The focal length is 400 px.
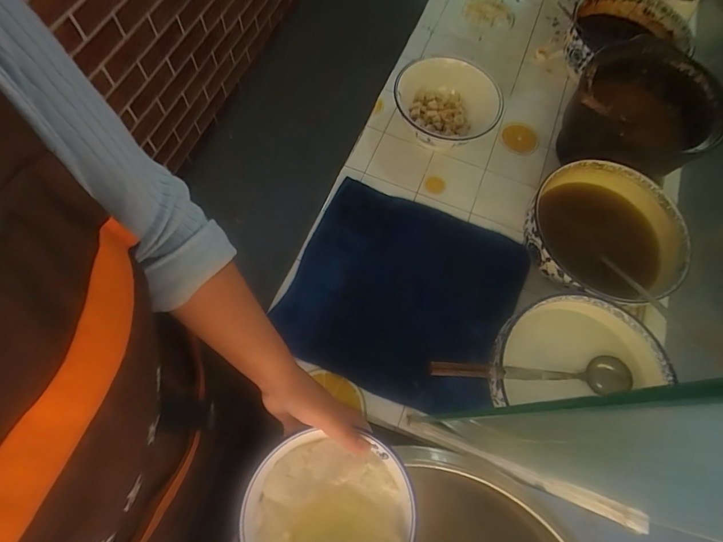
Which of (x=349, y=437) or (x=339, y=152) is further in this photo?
(x=339, y=152)

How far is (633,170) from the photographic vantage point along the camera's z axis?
2.027 ft

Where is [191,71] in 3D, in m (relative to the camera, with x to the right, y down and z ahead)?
(-0.571, -0.674, 1.336)

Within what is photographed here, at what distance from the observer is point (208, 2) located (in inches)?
50.60

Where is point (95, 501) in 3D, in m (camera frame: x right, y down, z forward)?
(-0.166, 0.144, 0.246)

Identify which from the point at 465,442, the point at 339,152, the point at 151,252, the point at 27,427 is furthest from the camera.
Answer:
the point at 339,152

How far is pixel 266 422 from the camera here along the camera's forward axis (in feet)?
2.16

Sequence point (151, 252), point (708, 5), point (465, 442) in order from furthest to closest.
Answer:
point (708, 5) → point (465, 442) → point (151, 252)

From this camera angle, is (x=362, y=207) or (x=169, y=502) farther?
(x=362, y=207)

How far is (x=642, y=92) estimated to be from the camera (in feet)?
2.14

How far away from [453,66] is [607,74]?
0.26m

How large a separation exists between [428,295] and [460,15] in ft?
2.17

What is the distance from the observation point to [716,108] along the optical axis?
2.052 ft

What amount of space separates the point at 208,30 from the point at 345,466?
145.6cm

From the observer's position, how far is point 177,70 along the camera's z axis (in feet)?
4.22

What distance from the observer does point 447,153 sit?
28.54 inches

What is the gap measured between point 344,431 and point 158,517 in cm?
19.4

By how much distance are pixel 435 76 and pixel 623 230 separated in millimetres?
429

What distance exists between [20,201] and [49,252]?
2.7cm

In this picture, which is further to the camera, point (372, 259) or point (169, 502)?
point (372, 259)

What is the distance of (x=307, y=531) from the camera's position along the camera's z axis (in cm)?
41.0

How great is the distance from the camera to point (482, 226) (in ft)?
2.25

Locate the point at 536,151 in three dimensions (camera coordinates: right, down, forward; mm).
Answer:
(330, -226, 748)
